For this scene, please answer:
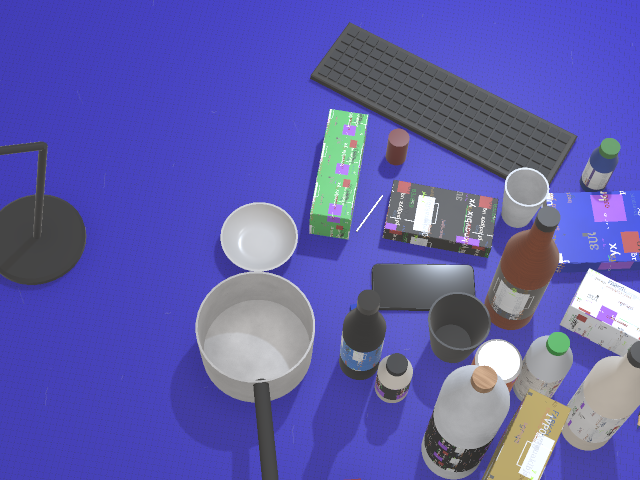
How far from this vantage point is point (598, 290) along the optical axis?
1.682m

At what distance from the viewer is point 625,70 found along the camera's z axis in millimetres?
1949

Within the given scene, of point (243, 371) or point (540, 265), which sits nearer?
point (540, 265)

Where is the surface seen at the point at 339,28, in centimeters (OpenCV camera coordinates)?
(3.4, -36.5, 197.3)

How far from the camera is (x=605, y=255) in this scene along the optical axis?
175.4cm

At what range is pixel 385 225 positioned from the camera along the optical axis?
5.797 feet

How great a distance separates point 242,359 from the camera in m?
1.697

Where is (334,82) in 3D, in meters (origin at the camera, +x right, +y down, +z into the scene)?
(0.024, -0.263, 1.907)

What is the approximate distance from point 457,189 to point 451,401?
1.668 ft

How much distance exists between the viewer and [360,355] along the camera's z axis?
1.599 metres

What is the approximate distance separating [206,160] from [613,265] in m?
0.664

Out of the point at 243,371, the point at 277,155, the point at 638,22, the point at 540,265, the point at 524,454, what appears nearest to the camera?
the point at 524,454

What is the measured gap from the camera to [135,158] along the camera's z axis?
1849mm

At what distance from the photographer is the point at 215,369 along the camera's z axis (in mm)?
1596

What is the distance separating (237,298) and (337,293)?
0.154 m

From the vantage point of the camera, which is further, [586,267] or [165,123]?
[165,123]

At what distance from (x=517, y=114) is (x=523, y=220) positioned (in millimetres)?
207
